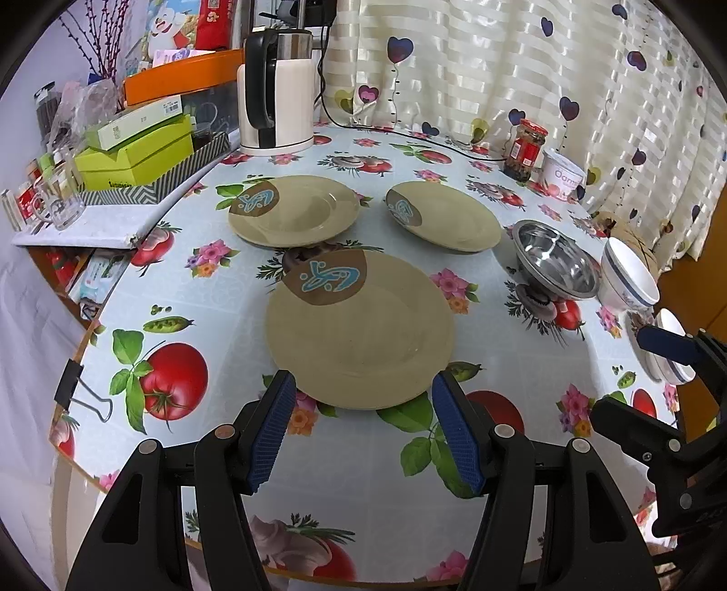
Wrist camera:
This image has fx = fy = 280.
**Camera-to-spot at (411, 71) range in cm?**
I'd say 42.6 centimetres.

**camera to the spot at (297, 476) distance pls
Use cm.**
Approximately 15.0 centimetres.

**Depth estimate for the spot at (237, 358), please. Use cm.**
Around 19.7 centimetres.

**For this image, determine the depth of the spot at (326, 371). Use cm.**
Approximately 19.2 centimetres.

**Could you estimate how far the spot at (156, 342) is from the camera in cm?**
Close to 19.3 centimetres.

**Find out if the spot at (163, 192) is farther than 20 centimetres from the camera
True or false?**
true

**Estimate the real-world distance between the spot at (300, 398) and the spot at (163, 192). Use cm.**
approx 38.2 centimetres

